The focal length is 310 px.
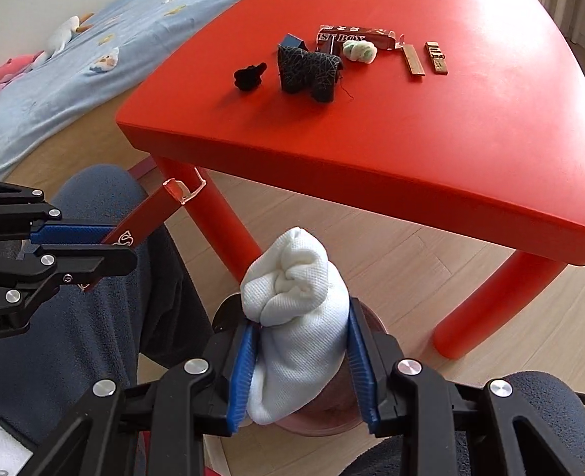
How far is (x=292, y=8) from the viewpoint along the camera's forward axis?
35.8cm

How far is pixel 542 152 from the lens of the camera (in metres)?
0.170

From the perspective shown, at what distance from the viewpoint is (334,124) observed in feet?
0.715

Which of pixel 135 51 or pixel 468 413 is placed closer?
pixel 468 413

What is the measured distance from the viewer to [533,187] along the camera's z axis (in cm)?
16.0

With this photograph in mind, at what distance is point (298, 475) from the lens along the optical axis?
0.481 meters

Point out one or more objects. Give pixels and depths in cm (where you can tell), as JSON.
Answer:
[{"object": "sleeve", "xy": [159, 212], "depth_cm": 14.9}, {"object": "white cloth wad", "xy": [295, 308], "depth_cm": 9.7}, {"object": "bin", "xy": [330, 416]}, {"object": "bed", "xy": [98, 26], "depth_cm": 96.7}]

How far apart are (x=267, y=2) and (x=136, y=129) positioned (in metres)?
0.310

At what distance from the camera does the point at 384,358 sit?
83mm

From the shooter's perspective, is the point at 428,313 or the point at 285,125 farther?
the point at 428,313

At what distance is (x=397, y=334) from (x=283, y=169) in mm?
480

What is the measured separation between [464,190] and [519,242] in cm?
6.2

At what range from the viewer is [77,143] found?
618mm

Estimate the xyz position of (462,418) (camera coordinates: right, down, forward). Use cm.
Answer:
(4.5, 4.8, 6.3)

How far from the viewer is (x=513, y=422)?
5.1 centimetres

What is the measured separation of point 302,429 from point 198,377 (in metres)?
0.356

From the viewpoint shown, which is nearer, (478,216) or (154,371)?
(478,216)

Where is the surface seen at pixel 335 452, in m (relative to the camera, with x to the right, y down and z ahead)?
(0.081, 0.413, 0.493)
